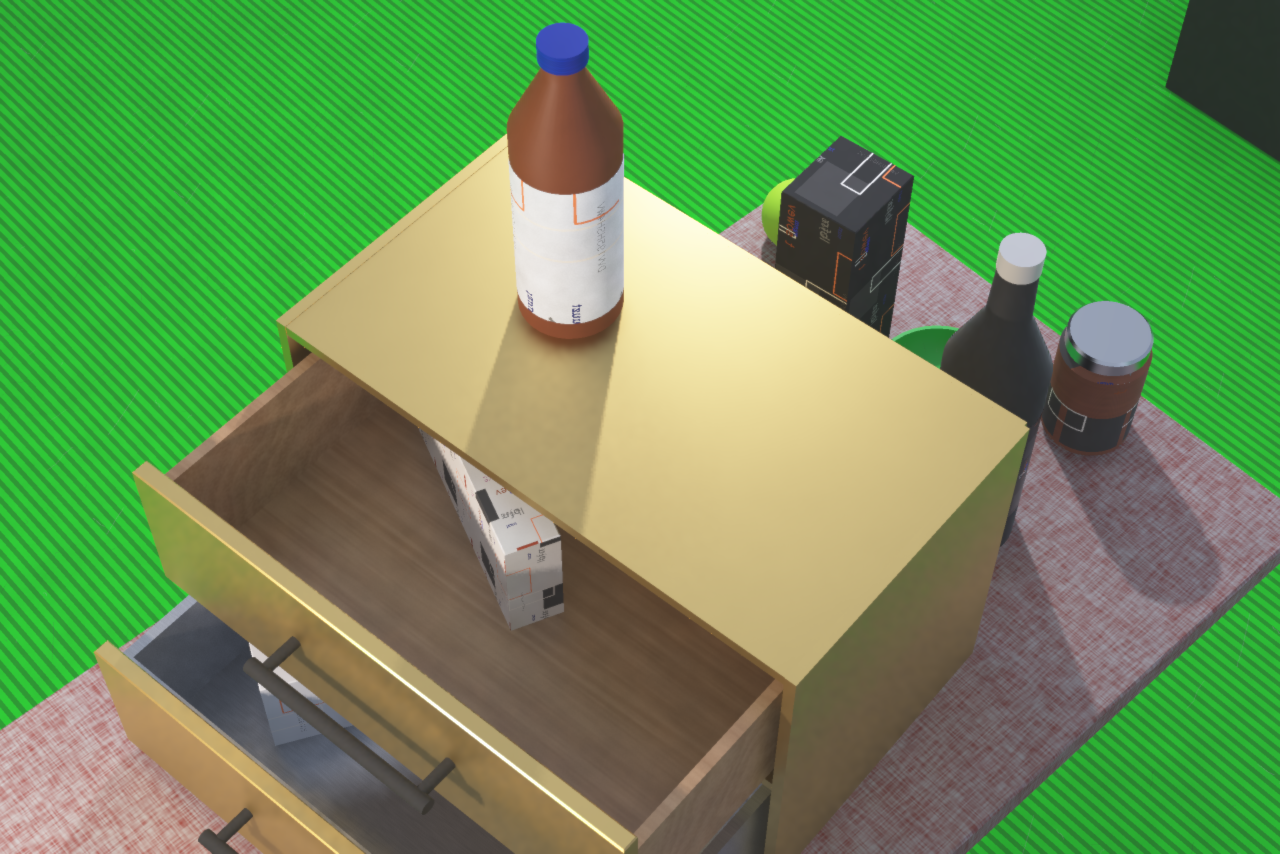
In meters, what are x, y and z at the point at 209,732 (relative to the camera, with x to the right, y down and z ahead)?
(-0.274, 0.194, 1.316)

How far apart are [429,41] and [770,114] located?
1.569ft

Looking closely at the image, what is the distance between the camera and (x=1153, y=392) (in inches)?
96.38

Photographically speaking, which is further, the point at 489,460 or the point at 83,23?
the point at 83,23

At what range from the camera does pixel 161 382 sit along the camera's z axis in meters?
2.45

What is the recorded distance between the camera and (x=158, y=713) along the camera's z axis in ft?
4.40

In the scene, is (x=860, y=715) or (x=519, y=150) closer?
(x=519, y=150)

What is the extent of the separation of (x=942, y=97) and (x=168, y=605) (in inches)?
47.86

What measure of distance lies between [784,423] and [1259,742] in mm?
1089

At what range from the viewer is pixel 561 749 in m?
1.29

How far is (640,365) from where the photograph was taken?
4.329ft

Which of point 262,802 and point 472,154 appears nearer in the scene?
point 262,802

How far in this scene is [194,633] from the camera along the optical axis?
4.665 ft

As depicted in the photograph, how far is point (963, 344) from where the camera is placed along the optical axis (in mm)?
1406

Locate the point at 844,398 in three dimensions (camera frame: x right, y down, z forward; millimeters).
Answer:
(129, -18, 1304)

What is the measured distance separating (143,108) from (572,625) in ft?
5.27

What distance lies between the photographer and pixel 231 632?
1461 millimetres
